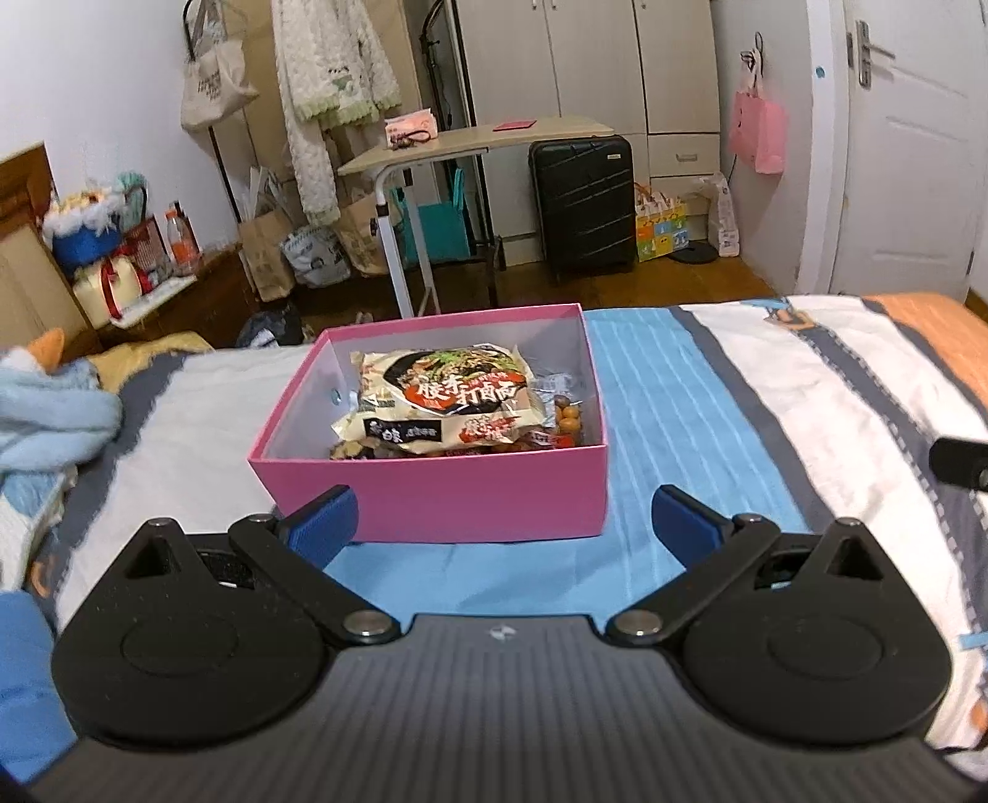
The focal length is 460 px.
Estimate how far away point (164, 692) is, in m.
0.036
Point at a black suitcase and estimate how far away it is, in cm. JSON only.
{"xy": [585, 182], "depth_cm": 145.5}
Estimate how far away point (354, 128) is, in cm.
143.1
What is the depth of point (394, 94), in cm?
138.2
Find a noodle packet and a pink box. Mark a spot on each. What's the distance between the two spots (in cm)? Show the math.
Noodle packet: pixel (440, 399), depth ~ 36.1 cm
Pink box: pixel (519, 495), depth ~ 32.6 cm
Offset across the image ~ 9.1 cm
Depth offset = 36.1 - 32.6 = 3.5 cm
Distance = sqrt(offset across the image**2 + depth offset**2) = sqrt(9.1**2 + 3.5**2) = 9.7 cm
